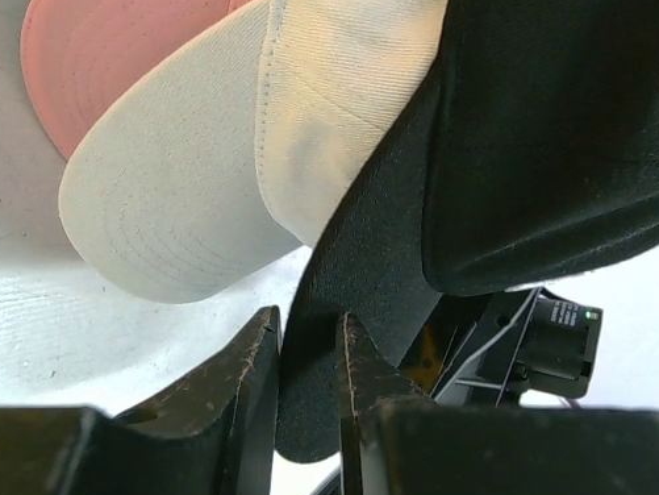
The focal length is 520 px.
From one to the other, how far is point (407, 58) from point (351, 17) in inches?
0.64

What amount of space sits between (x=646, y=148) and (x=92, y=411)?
119 mm

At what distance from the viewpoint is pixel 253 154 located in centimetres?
15.0

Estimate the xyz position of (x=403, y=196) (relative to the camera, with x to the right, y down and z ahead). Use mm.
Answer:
(19, -13, 135)

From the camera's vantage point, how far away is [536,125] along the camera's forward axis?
122 millimetres

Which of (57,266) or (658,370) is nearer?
(57,266)

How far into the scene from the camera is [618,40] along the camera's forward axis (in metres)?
0.109

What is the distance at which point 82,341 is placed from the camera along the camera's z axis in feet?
0.825

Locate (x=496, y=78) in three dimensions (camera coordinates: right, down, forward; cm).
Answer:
(3.8, -3.9, 11.9)

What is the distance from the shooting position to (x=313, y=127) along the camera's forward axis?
0.136 meters

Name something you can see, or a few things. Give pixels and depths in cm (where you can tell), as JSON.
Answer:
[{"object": "white cap", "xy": [180, 195]}, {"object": "pink cap", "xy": [141, 24], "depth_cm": 15.4}]

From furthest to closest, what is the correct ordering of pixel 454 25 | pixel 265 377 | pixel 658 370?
pixel 658 370 > pixel 454 25 > pixel 265 377

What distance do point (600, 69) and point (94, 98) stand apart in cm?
15.7

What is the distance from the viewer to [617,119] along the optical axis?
0.372 ft

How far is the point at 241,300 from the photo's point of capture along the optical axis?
0.369m

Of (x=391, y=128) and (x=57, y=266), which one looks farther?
(x=57, y=266)

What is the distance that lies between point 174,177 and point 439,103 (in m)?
0.083

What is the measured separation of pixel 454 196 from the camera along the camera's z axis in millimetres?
134
